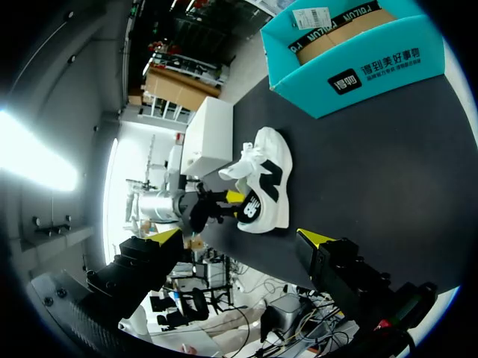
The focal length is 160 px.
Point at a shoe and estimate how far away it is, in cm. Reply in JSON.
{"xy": [263, 169], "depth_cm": 37.6}
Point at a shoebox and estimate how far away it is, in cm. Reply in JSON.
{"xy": [331, 60], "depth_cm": 16.3}
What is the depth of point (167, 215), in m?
0.426
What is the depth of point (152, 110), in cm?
401.1
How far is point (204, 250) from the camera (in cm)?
233.2
